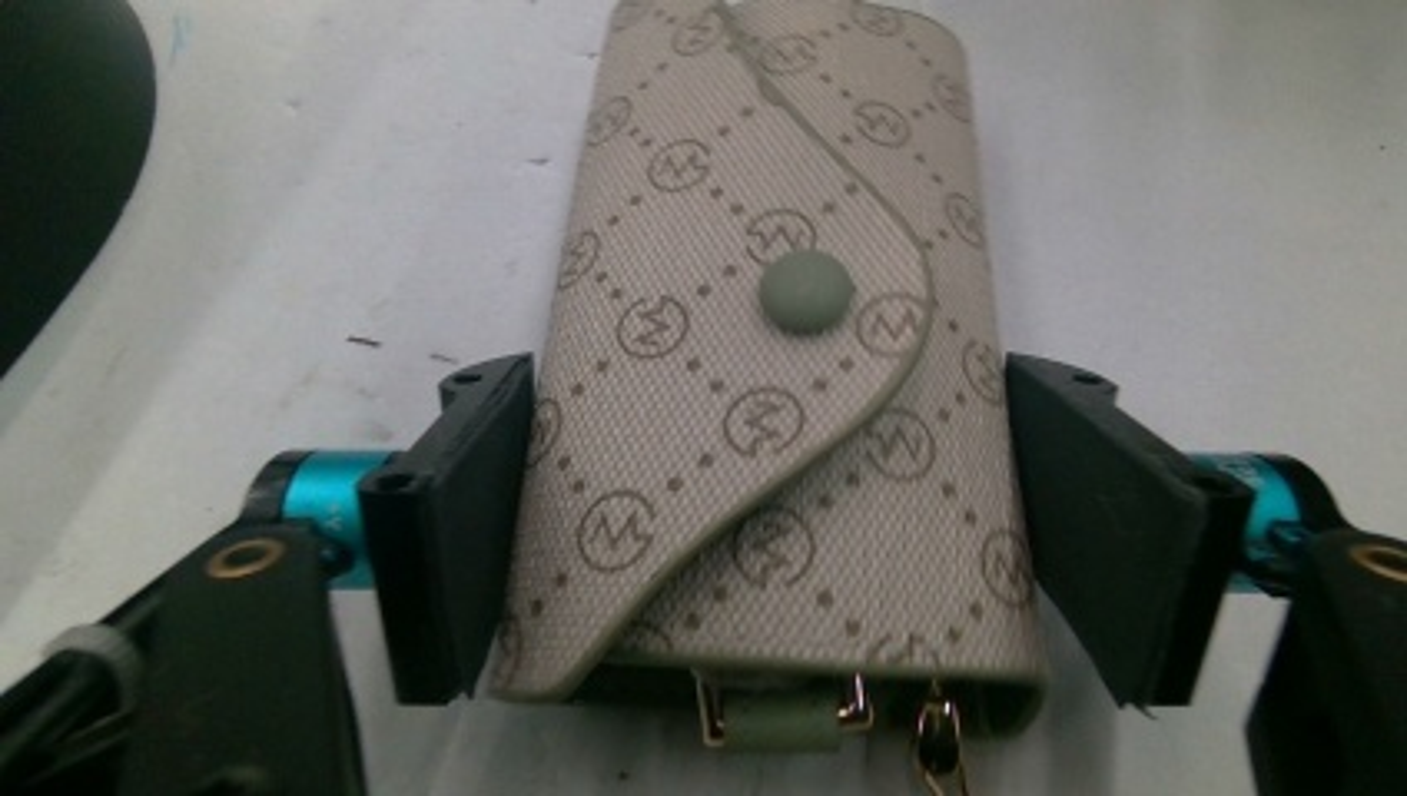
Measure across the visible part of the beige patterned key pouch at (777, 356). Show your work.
Actual size ≈ 5.4 cm
Edge pixels: (551, 341), (1001, 372)
Size in pixels = sqrt((1001 - 551)^2 + (372 - 341)^2) = 451 px
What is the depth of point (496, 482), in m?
0.075
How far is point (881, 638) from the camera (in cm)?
7.3
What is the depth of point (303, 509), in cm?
7.2
